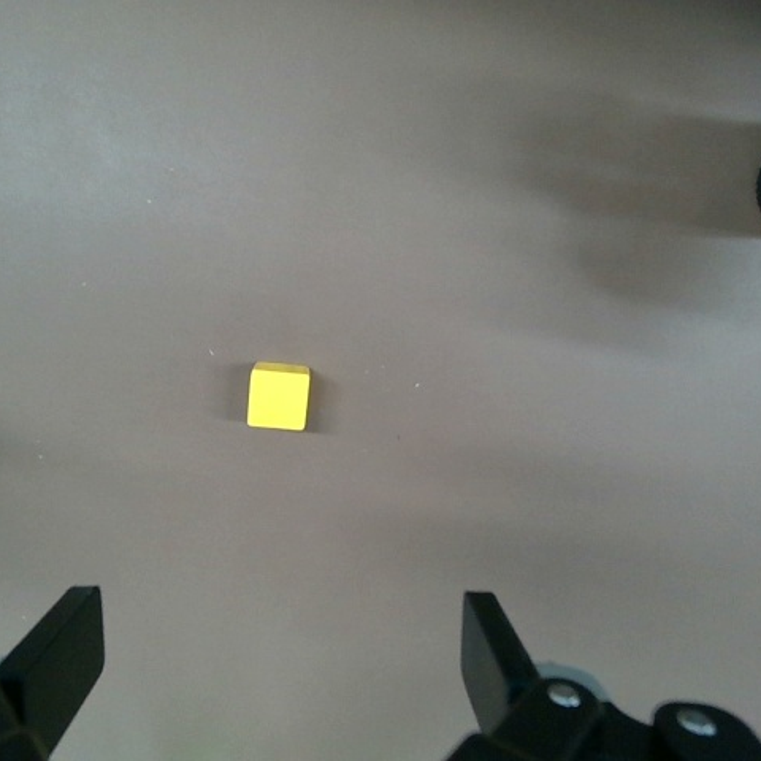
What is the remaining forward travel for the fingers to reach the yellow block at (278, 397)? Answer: 363 mm
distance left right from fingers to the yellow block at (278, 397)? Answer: 29 mm to the left
